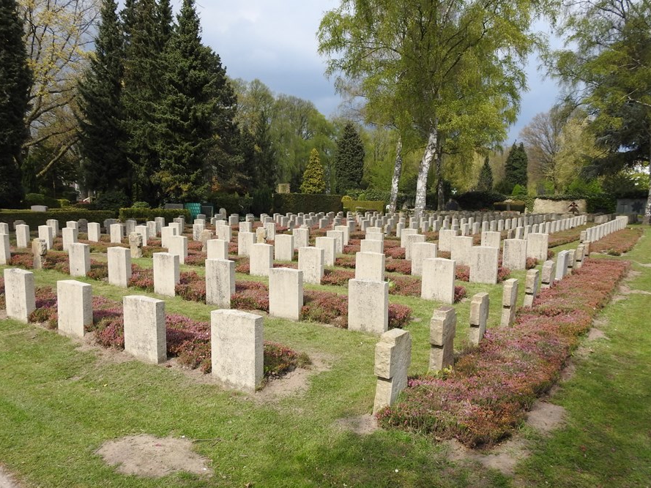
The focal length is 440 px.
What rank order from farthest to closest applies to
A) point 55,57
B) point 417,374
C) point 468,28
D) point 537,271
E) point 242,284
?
1. point 55,57
2. point 468,28
3. point 242,284
4. point 537,271
5. point 417,374

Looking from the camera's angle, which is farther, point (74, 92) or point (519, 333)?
point (74, 92)

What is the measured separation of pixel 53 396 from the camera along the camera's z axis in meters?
5.08

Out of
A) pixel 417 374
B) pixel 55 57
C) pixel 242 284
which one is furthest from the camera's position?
pixel 55 57

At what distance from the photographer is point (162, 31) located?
34.2 metres

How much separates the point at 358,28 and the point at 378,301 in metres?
25.3

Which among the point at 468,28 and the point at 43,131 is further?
the point at 43,131

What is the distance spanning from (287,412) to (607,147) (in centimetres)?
4393

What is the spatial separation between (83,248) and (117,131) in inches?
1067

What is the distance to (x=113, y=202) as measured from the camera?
107 feet

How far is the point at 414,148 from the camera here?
1446 inches

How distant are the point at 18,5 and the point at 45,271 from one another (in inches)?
1068

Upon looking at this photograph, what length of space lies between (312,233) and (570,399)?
15.5 meters

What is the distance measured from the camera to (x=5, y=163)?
2857 cm

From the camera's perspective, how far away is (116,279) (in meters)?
10.7

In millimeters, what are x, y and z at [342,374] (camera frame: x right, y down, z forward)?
(213, 1649, 5573)

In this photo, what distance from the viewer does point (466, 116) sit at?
2509cm

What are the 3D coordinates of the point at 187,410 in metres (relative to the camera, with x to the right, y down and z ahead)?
(-1.45, 1.76, 4.68)

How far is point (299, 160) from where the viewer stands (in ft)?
198

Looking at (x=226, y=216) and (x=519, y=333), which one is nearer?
(x=519, y=333)

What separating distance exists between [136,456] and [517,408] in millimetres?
3528

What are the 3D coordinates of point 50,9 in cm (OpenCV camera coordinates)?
(-2038, -1740, 3299)

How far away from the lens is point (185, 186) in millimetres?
32467
